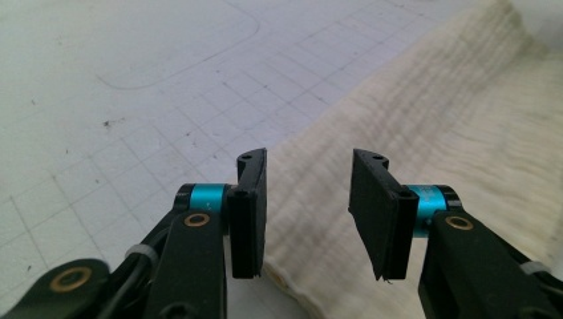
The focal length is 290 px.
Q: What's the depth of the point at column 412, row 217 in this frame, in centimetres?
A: 7 centimetres
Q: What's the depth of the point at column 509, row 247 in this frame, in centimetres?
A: 6 centimetres
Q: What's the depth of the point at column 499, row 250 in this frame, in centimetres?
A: 6 centimetres
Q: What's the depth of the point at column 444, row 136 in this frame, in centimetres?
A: 19 centimetres
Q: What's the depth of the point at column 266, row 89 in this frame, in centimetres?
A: 21 centimetres
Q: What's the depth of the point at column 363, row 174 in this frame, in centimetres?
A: 9 centimetres
